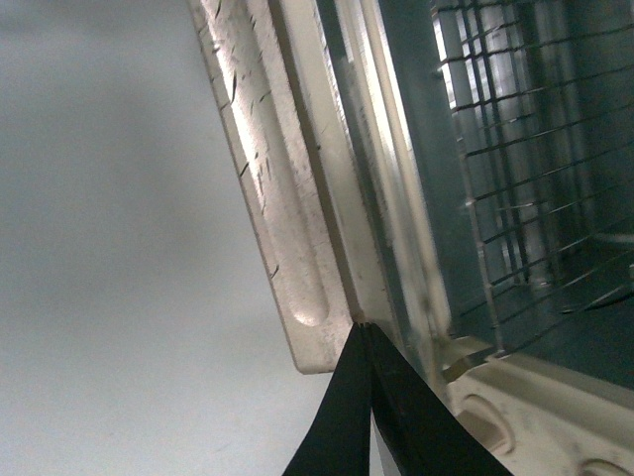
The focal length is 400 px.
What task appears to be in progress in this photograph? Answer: Opening or closing a door or drawer
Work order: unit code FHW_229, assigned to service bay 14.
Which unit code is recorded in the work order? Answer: The unit code recorded in the work order is FHW_229.
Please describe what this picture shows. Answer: The picture shows a close, tilted view of a scratched, pale metallic strip beside a smooth light grey surface, with a wire rack on the right and a dark pointed gripper part at the bottom.
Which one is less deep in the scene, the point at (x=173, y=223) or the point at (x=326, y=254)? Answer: the point at (x=326, y=254)
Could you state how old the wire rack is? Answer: The age of the wire rack cannot be determined from the photograph.
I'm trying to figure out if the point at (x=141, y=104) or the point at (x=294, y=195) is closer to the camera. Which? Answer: the point at (x=294, y=195)
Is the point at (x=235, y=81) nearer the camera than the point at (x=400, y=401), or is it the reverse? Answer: the point at (x=400, y=401)
